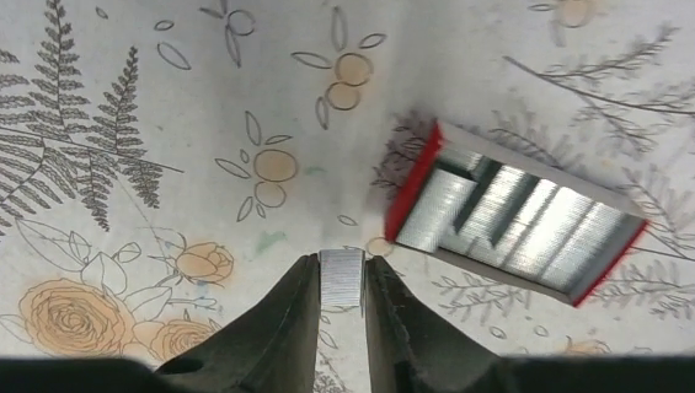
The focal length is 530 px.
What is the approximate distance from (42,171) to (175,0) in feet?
0.225

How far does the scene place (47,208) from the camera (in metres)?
0.165

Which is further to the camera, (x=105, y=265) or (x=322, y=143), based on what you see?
(x=105, y=265)

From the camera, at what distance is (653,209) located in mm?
165

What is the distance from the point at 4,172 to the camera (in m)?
0.159

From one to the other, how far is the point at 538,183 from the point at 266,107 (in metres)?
0.079

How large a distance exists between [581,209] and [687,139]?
36 mm

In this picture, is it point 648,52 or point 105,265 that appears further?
point 105,265

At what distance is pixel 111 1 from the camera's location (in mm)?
135

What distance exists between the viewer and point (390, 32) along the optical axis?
13.9cm

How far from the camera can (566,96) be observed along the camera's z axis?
14.7 cm

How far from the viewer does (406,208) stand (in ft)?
0.492

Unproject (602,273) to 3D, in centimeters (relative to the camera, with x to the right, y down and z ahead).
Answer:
(7.8, 2.3, 16.2)

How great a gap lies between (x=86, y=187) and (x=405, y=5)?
10.8cm

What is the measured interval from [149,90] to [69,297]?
86 mm

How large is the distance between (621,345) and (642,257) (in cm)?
4.0

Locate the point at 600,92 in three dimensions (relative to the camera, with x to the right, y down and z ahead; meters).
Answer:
(0.070, -0.029, 0.146)

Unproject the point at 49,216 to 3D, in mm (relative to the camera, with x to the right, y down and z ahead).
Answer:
(-94, 6, 167)

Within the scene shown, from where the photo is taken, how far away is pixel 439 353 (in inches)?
3.12

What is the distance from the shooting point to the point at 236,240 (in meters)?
0.171

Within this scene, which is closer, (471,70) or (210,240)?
(471,70)
